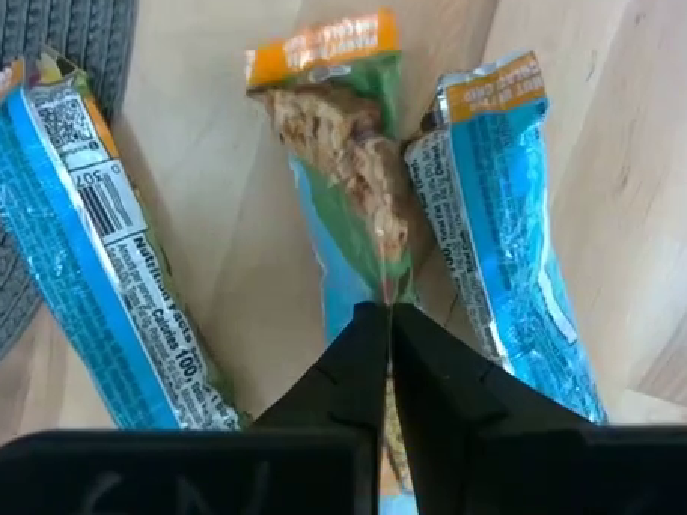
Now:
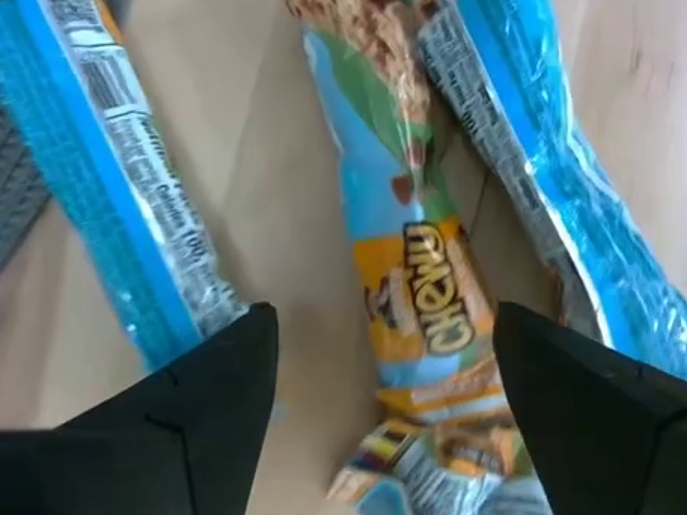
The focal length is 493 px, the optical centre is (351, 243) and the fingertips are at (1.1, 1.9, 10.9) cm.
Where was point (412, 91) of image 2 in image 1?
[389, 225]
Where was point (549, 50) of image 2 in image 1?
[533, 203]
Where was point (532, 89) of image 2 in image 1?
[509, 247]
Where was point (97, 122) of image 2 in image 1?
[95, 251]
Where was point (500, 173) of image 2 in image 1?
[469, 314]
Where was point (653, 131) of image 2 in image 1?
[625, 249]
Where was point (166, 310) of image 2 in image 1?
[161, 424]
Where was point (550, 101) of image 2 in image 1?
[526, 257]
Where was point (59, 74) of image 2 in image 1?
[57, 203]
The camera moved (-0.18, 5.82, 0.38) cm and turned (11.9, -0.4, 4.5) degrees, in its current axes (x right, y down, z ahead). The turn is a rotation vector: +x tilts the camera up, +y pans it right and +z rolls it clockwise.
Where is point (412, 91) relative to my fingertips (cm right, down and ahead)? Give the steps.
Same point in image 1: (389, 225)
Lens distortion: small
With the camera's turn undone = (389, 225) rotated by (-11.9, 0.4, -4.5) degrees = (396, 325)
Disparity in y = 325 − 91 = 234 px
Pixels from centre = 325 − 243 = 82 px
Depth = (focal length × move down − pixels from centre × move ahead) / disparity = (493 × 5.82 − 82 × 0.38) / 234 = (2869.26 − 31.16) / 234 = 2838.1 / 234 = 12.1 cm
Right of the camera = (x − centre x) × depth / focal length = (412 − 351) × 12.1 / 493 = 1.5 cm
Down from the camera = (y − centre y) × depth / focal length = (91 − 243) × 12.1 / 493 = -3.7 cm
From the fingertips = (right, down, depth) − fingertips = (1.5, -3.7, 12.1) − (1.1, 1.9, 10.9) = (0.4, -5.6, 1.2) cm
Between the fingers? no
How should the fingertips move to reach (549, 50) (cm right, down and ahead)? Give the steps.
Same point in image 1: (533, 203)
Lens distortion: small
With the camera's turn undone = (533, 203) rotated by (-11.9, 0.4, -4.5) degrees = (538, 291)
Disparity in y = 291 − 50 = 241 px
Pixels from centre = 291 − 243 = 48 px
Depth = (focal length × move down − pixels from centre × move ahead) / disparity = (493 × 5.82 − 48 × 0.38) / 241 = (2869.26 − 18.24) / 241 = 2851.02 / 241 = 11.8 cm
Right of the camera = (x − centre x) × depth / focal length = (549 − 351) × 11.8 / 493 = 4.7 cm
Down from the camera = (y − centre y) × depth / focal length = (50 − 243) × 11.8 / 493 = -4.6 cm
From the fingertips = (right, down, depth) − fingertips = (4.7, -4.6, 11.8) − (1.1, 1.9, 10.9) = (3.6, -6.5, 0.9) cm
Between the fingers? no
